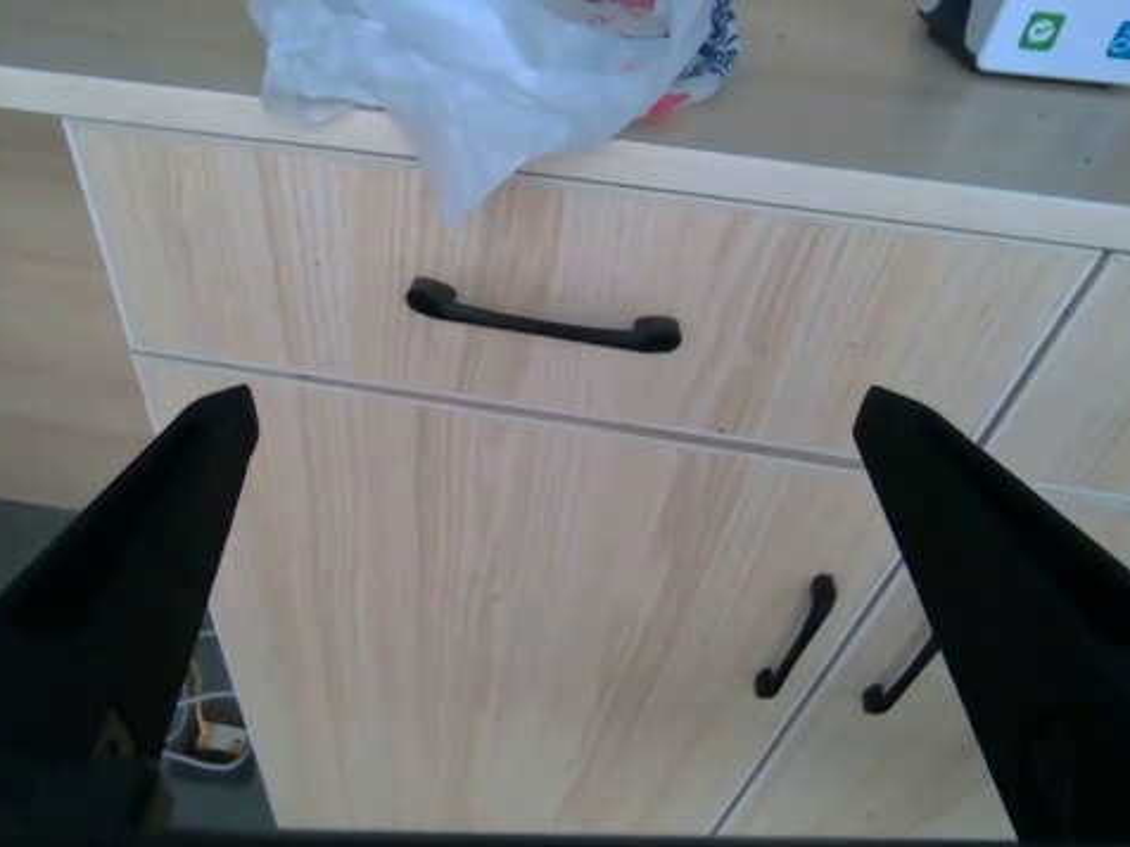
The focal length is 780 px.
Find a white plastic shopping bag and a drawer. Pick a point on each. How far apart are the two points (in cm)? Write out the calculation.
White plastic shopping bag: at (509, 81), depth ≈ 27.3 cm
Drawer: at (271, 240), depth ≈ 36.3 cm
Gap in the image plane ≈ 11.5 cm
Depth gap = 36.3 − 27.3 = 9.0 cm
Straight-line distance = √(gap in the image plane² + depth gap²) = √(11.5² + 9.0²) = 14.6 cm
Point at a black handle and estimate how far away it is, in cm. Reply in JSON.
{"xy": [651, 335], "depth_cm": 35.4}
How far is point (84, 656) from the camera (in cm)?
7.6
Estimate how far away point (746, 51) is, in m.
0.411
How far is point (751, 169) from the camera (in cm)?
30.6
